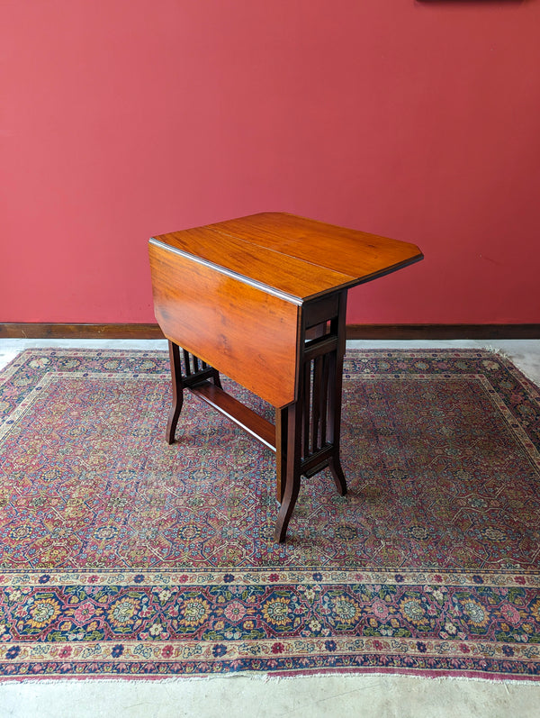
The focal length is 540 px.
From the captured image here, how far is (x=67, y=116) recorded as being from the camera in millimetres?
2686

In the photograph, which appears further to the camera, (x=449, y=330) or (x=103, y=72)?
(x=449, y=330)

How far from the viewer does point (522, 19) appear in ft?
8.09

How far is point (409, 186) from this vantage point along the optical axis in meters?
2.78

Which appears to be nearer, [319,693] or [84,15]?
[319,693]

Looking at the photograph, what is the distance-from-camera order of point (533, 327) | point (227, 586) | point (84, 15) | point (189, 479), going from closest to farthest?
point (227, 586) < point (189, 479) < point (84, 15) < point (533, 327)

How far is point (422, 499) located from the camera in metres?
1.95

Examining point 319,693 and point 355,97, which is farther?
point 355,97

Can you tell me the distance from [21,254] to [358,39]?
2073mm

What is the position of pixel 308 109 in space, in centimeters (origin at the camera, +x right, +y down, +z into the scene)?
(19, -123, 264)

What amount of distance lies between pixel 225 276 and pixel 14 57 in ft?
6.30

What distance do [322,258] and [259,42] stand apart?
1.53m

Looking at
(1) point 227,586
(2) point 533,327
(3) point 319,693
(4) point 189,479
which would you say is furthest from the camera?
(2) point 533,327

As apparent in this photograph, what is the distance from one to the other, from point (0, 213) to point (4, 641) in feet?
7.29

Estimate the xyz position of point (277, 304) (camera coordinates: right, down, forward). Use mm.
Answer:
(20, -145, 1415)

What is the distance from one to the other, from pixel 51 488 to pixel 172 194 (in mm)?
1609

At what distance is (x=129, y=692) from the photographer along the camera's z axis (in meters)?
1.36

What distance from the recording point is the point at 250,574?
5.46 feet

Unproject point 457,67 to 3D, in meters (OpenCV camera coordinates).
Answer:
(0.89, -1.39, 2.55)

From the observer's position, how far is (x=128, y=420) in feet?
7.91

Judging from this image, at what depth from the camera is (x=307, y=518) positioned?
6.17ft

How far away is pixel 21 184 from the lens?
9.28 feet

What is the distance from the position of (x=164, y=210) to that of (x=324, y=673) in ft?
7.52
